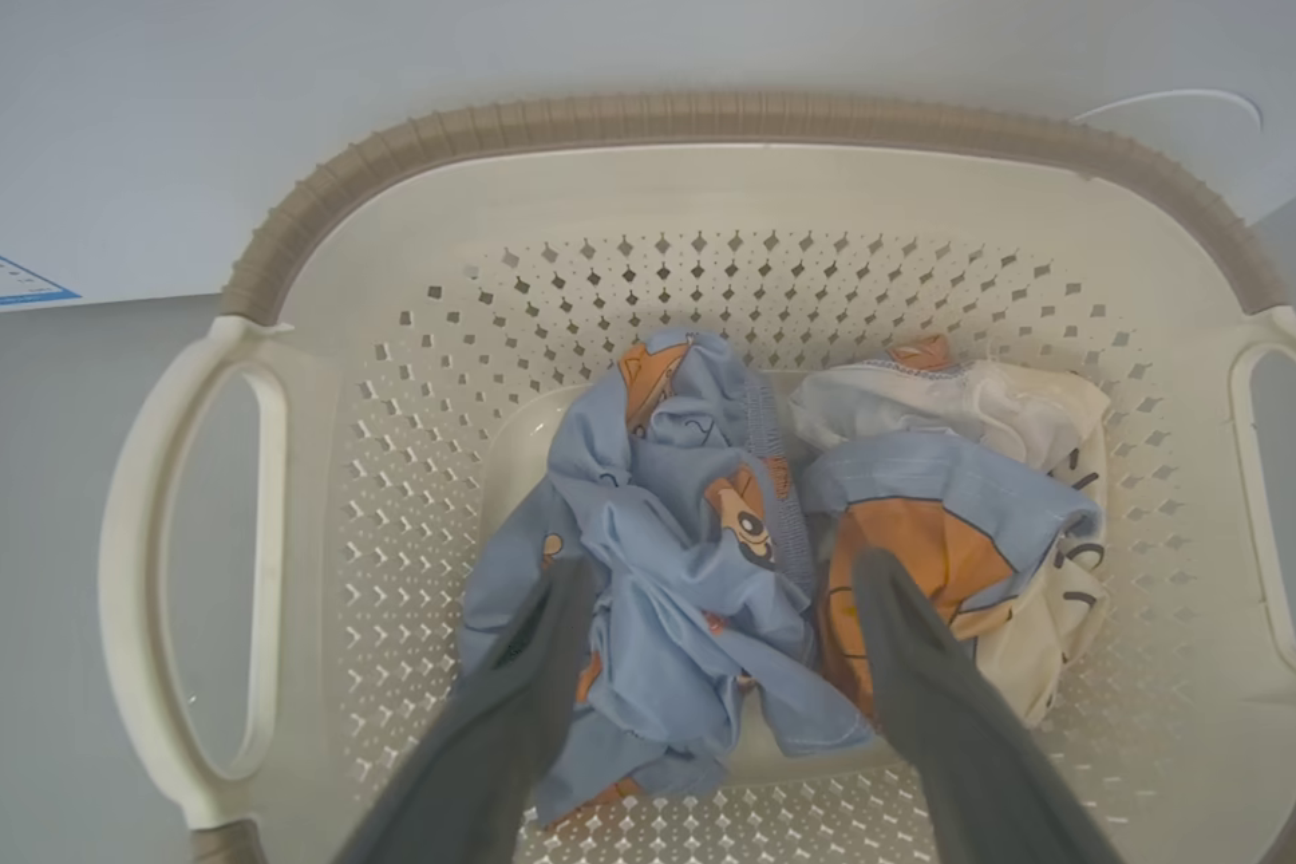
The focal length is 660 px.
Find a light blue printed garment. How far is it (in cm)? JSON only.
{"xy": [687, 497], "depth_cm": 20.0}
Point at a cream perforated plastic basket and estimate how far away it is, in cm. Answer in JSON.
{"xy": [818, 227], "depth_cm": 21.5}
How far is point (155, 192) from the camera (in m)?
0.189
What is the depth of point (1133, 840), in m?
0.187
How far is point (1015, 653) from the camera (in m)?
0.229
